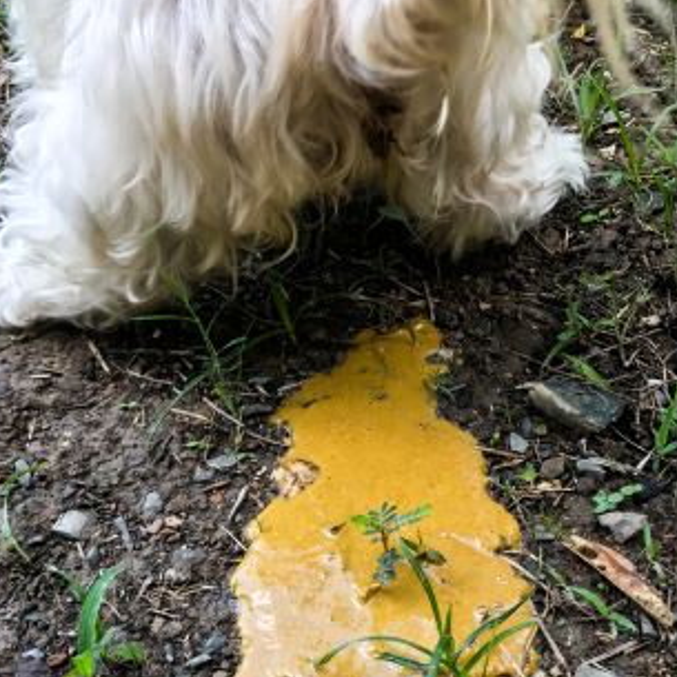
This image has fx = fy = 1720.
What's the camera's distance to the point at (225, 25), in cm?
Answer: Estimated at 57.0 centimeters.
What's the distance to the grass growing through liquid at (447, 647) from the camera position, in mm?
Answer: 565 millimeters, roughly.
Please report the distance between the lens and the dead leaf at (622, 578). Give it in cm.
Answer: The depth is 60.0 centimeters.
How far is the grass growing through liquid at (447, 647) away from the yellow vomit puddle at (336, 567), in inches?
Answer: About 2.5 inches, straight-line.
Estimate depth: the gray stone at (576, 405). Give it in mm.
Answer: I'd say 646 millimeters.
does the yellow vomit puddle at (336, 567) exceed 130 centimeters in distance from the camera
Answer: Nope
